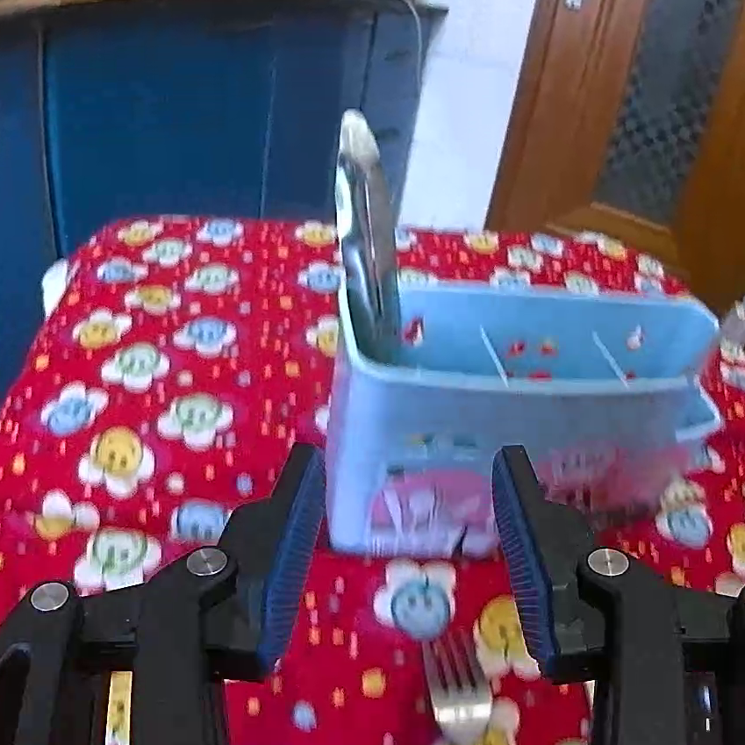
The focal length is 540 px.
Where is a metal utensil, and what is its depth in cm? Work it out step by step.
Location: (360, 190)
Edges: (339, 237), (394, 233)
Apparent span = √((394 − 339)² + (237 − 233)²) = 55 px
Actual span ≈ 2.2 cm
Distance from the camera = focal length × actual span / apparent span = 540 × 2.2 / 55 = 21.6 cm
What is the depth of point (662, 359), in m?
0.28
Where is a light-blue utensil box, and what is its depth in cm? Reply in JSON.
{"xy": [393, 491], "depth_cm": 20.5}
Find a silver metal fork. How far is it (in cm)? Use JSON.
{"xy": [462, 698], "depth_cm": 16.8}
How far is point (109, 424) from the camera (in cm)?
25.6
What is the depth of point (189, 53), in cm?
67.0
